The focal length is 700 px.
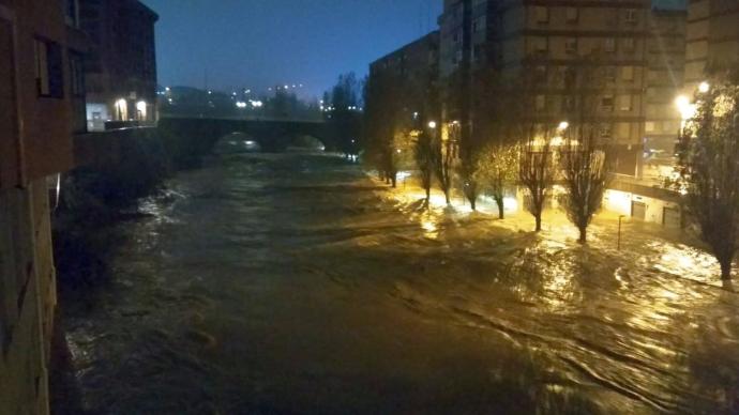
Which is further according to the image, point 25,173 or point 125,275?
point 125,275

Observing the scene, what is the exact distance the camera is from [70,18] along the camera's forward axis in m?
19.8

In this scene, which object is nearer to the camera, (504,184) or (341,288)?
(341,288)

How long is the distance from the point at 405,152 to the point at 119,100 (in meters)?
29.6

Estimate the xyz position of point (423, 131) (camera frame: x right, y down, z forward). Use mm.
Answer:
(3585, -5076, 46562)

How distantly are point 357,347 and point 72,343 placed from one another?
6902mm

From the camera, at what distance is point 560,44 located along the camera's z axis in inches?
2063

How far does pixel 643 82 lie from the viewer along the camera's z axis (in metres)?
54.4

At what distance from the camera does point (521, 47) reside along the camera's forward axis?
171ft

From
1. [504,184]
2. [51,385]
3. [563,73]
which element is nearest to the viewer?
[51,385]

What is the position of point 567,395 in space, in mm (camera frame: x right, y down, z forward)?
(3866, 3677, 13742)

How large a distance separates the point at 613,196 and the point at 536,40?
18.2 m

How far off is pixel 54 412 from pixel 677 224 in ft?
93.4

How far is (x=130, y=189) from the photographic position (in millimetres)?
46156

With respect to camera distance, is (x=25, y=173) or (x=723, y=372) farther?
(x=723, y=372)

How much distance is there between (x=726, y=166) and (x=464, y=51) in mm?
40613

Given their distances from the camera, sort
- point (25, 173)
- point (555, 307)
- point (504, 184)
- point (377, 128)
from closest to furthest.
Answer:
point (25, 173)
point (555, 307)
point (504, 184)
point (377, 128)

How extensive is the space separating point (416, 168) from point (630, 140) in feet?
55.6

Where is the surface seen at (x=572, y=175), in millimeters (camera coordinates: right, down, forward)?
(8528, -1328, 29516)

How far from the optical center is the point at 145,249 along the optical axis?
95.3ft

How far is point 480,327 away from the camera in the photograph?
1833 cm

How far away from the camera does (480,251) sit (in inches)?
1144

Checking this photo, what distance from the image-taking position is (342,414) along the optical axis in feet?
41.9
